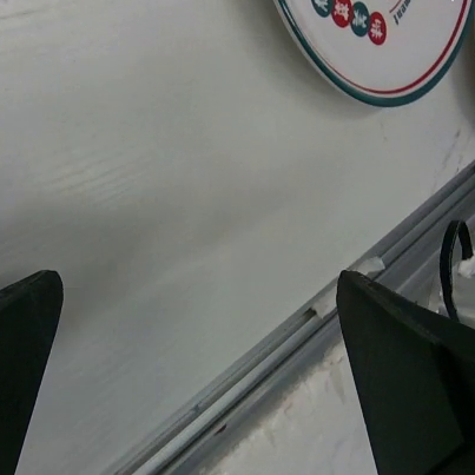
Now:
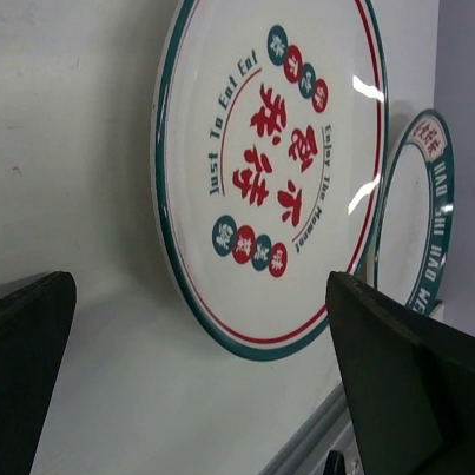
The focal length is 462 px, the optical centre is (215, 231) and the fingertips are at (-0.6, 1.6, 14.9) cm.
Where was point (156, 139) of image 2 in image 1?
out of view
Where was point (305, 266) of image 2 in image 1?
[406, 39]
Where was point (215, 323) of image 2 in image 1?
[327, 65]
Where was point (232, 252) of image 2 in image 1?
[331, 15]
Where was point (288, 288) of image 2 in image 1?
[390, 55]
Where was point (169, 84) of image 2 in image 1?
out of view
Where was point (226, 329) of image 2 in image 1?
[338, 74]
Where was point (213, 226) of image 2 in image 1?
out of view
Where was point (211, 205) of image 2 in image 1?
out of view
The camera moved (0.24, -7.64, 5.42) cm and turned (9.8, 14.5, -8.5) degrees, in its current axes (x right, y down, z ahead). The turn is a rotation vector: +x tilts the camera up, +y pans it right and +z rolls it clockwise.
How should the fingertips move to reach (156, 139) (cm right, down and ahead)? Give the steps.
Match in image 1: out of view, so can't triangulate
Depth by eye ≈ 15.3 cm
Right of the camera = (x - centre x) * depth / focal length = (156 - 215) * 15.3 / 462 = -2.0 cm
Down from the camera = (y - centre y) * depth / focal length = (139 - 231) * 15.3 / 462 = -3.0 cm
From the fingertips = (right, down, depth) - fingertips = (-2.0, -3.0, 15.3) - (-0.6, 1.6, 14.9) = (-1.4, -4.6, 0.4) cm
If I closed now, would that point be between the fingertips? no
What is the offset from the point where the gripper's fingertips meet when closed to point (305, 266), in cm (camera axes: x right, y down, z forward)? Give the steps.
Match in image 1: (406, 39)
Lens distortion: small
Without the rotation = (406, 39) rotated by (-9.8, -14.5, 8.5) degrees = (291, 155)
Disparity in y = 155 - 266 = -111 px
Pixels from centre = 155 - 231 = -76 px
Depth = (focal length * move down - pixels from centre * move ahead) / disparity = (462 * (-7.64) - (-76) * 5.42) / (-111) = (-3529.68 - (-411.92)) / (-111) = -3117.76 / (-111) = 28.1 cm
Right of the camera = (x - centre x) * depth / focal length = (305 - 215) * 28.1 / 462 = 5.5 cm
Down from the camera = (y - centre y) * depth / focal length = (266 - 231) * 28.1 / 462 = 2.1 cm
From the fingertips = (right, down, depth) - fingertips = (5.5, 2.1, 28.1) - (-0.6, 1.6, 14.9) = (6.1, 0.5, 13.2) cm
If I closed now, would that point be between the fingertips? no
